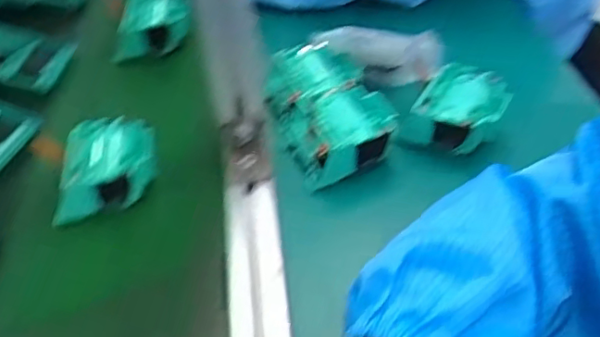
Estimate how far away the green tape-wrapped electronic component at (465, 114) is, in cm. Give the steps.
Endpoints: (480, 69), (440, 148)
True span ~ 7.4 cm
Span in pixels = sqrt((480 - 440)**2 + (148 - 69)**2) = 89 px
Focal length ~ 610 px
Depth = focal length * true span / span in pixels = 610 * 7.4 / 89 = 50.7 cm
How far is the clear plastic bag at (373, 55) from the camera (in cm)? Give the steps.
Endpoints: (310, 41), (444, 49)
True span ~ 12.9 cm
Span in pixels = sqrt((444 - 310)**2 + (49 - 41)**2) = 134 px
Depth = focal length * true span / span in pixels = 610 * 12.9 / 134 = 58.7 cm
